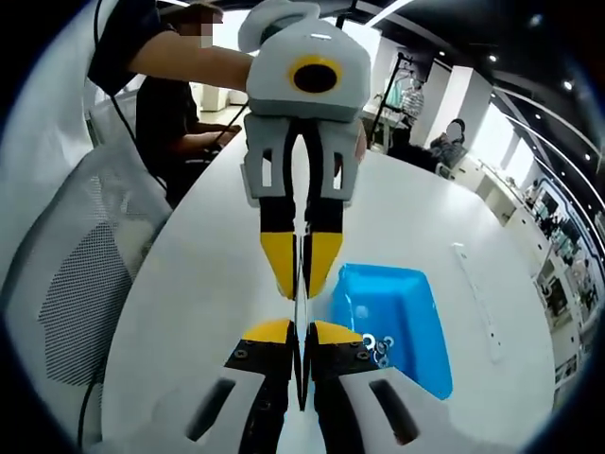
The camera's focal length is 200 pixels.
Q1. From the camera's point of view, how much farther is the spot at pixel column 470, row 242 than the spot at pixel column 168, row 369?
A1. 10.7 in.

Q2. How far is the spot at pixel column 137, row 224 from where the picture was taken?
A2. 8.7 in.

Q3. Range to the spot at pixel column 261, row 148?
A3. 4.8 in.

